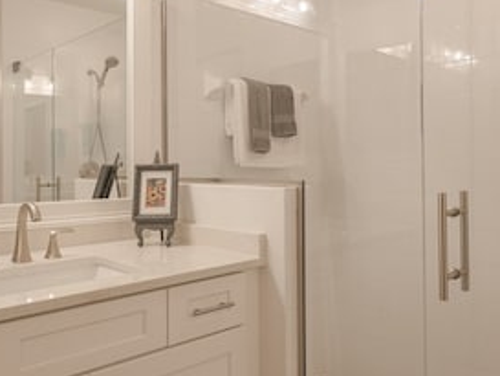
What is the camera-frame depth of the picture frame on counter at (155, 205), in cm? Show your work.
Edge pixels: (144, 164), (142, 246)
Actual size across the line of sight: about 31.4 cm
Apparent size = sqrt((144 - 142)^2 + (246 - 164)^2) = 82 px
Focal length: about 490 px
Distance = focal length * actual size / apparent size = 490 * 31.4 / 82 = 187.6 cm
